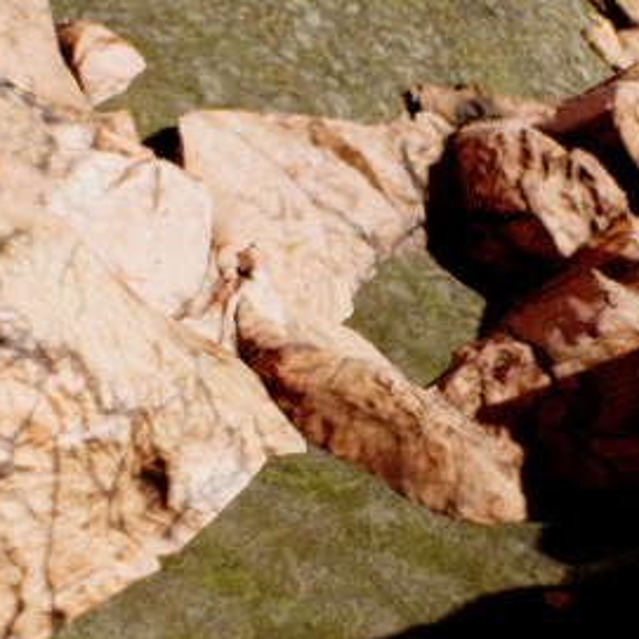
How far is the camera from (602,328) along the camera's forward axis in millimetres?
19360

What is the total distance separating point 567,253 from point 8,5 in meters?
19.3

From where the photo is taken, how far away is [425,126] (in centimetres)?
2784

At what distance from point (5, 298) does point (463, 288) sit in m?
16.1

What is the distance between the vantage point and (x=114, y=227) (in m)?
17.7

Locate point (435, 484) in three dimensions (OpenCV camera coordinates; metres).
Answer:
(2.61, 3.74, 16.43)

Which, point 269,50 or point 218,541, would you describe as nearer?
point 218,541

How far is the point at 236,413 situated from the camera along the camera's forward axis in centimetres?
1649

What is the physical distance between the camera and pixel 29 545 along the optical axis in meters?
12.2

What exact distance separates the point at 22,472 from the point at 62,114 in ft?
31.7

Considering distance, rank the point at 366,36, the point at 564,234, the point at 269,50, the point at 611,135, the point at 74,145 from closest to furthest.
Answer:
the point at 74,145, the point at 564,234, the point at 611,135, the point at 269,50, the point at 366,36

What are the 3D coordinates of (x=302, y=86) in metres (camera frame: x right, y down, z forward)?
(-0.47, -8.42, 28.98)

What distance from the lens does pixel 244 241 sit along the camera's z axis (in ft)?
68.2

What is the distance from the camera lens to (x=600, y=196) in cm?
2487

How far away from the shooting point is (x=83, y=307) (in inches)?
528

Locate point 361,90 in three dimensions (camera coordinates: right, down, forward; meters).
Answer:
(1.79, -8.78, 30.56)

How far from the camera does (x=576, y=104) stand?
28.9m

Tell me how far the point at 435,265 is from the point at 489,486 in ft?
34.5

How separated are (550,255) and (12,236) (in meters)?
16.6

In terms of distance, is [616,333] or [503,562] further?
[616,333]

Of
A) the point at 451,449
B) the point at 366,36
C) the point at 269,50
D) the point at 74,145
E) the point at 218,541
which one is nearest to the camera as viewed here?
the point at 218,541

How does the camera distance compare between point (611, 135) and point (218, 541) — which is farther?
point (611, 135)

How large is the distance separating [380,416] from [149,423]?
17.9 ft
